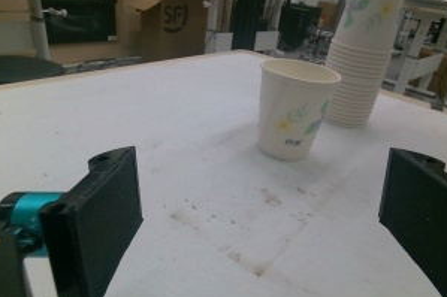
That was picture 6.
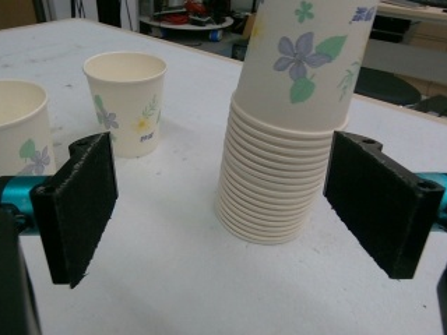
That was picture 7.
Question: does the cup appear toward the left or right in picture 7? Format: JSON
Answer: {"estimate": "left"}

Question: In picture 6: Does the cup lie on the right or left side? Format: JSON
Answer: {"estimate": "right"}

